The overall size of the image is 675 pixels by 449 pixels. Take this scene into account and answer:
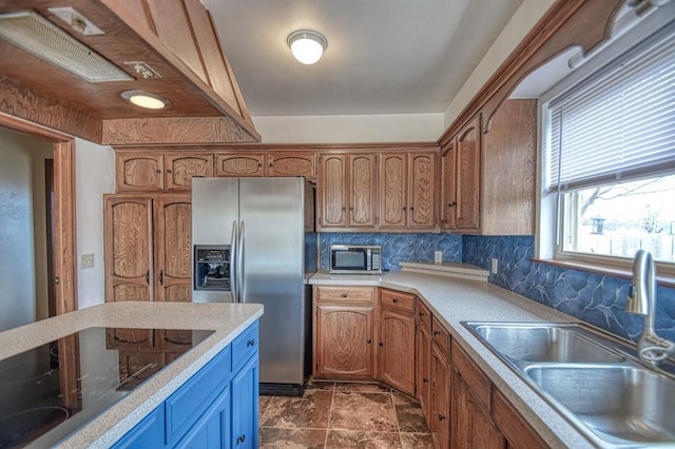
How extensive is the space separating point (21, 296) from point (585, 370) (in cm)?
407

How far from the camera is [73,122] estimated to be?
135 cm

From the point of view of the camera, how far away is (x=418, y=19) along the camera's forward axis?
1.69 m

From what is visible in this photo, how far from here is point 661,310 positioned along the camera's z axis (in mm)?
1041

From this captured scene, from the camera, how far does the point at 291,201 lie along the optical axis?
93.0 inches

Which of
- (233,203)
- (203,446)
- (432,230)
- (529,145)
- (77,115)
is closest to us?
(203,446)

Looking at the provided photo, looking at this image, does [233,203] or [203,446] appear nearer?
[203,446]

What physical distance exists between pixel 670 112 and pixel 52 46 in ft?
6.88

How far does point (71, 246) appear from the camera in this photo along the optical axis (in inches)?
92.5

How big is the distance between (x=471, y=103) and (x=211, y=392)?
7.09 feet

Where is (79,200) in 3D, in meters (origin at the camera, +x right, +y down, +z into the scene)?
(-2.12, -0.20, 2.45)

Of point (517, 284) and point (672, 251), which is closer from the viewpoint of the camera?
point (672, 251)

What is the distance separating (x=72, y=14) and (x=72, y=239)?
2.22 metres

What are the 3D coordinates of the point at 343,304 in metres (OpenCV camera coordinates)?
(0.05, 0.68, 2.53)

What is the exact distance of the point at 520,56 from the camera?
1459 millimetres

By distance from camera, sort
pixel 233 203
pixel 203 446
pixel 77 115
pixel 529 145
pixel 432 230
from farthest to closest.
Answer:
pixel 432 230 > pixel 233 203 > pixel 529 145 > pixel 77 115 > pixel 203 446

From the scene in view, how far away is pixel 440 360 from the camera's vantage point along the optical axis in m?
1.63

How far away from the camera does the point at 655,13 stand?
102 cm

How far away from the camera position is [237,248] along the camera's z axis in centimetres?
230

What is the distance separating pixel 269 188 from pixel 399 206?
123 cm

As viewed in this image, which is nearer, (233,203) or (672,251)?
(672,251)

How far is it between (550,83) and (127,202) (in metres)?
3.25

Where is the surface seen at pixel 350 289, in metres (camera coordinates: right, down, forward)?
(0.11, 0.55, 2.53)
